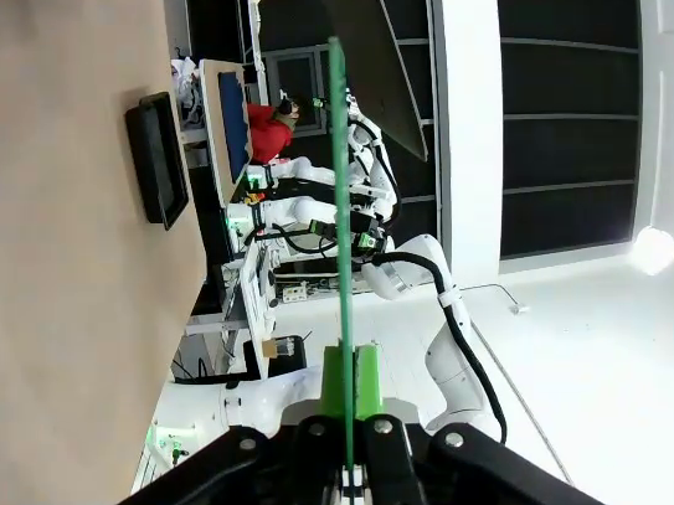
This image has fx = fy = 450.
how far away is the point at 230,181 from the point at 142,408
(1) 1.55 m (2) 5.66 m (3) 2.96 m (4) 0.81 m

1

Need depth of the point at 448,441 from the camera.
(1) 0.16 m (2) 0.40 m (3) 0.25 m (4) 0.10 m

4

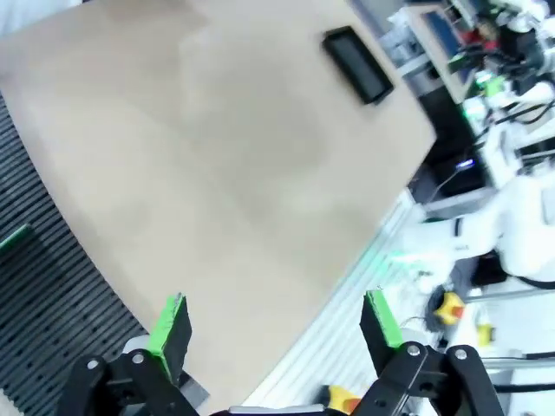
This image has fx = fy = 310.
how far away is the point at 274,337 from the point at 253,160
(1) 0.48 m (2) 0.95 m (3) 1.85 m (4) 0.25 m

4

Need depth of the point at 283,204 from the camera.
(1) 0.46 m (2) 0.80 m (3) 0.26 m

1

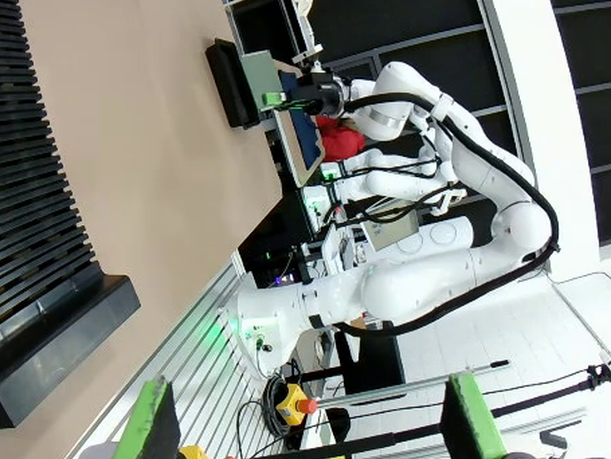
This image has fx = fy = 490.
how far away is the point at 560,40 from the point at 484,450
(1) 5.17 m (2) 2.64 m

1

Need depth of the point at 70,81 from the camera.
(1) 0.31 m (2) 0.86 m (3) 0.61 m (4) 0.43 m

4

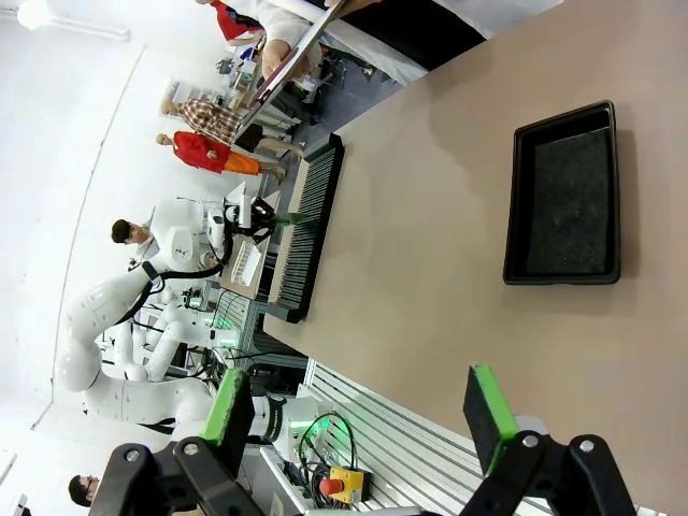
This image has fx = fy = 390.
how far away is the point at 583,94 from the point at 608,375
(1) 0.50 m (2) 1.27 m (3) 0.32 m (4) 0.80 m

3

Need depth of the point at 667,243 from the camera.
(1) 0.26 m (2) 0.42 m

1

